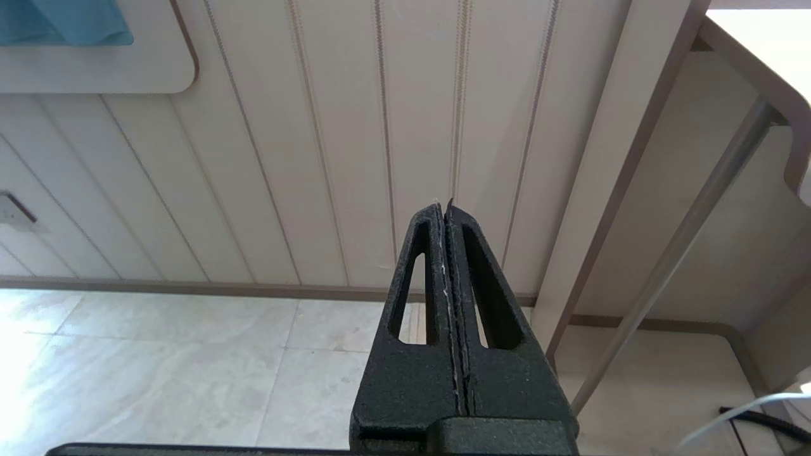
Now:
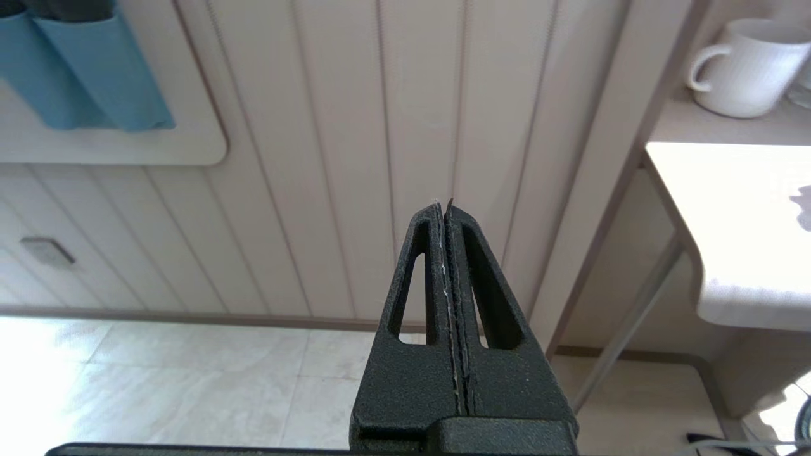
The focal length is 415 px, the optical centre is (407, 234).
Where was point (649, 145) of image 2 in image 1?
[709, 13]
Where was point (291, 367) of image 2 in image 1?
[277, 338]
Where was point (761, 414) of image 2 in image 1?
[803, 386]
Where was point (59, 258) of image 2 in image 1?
[20, 216]
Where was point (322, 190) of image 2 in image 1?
[308, 125]
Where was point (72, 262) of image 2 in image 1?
[34, 222]
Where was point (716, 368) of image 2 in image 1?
[748, 338]
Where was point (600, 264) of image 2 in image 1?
[623, 214]
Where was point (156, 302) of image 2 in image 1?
[130, 269]
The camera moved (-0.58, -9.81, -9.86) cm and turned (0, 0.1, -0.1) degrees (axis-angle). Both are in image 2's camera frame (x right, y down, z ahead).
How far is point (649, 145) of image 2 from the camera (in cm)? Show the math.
In image 1: (709, 13)
Lens distortion: small
Without the rotation = (709, 13) rotated by (0, -0.1, 0.1) degrees = (708, 14)
Shift in y = 14 - 145 = -131 px
Pixels from centre = 14 - 234 = -220 px
Depth = (focal length · move down - pixels from centre · move ahead) / shift = (415 · (-9.81) - (-220) · (-9.86)) / (-131) = (-4071.15 - 2169.2) / (-131) = -6240.35 / (-131) = 47.6 cm
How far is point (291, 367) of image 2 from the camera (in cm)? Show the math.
In image 1: (277, 338)
Lens distortion: small
Without the rotation = (277, 338) rotated by (0, -0.1, 0.1) degrees = (276, 338)
Shift in y = 338 - 367 = -29 px
Pixels from centre = 338 - 234 = 104 px
Depth = (focal length · move down - pixels from centre · move ahead) / shift = (415 · (-9.81) - 104 · (-9.86)) / (-29) = (-4071.15 - (-1025.44)) / (-29) = -3045.71 / (-29) = 105.0 cm
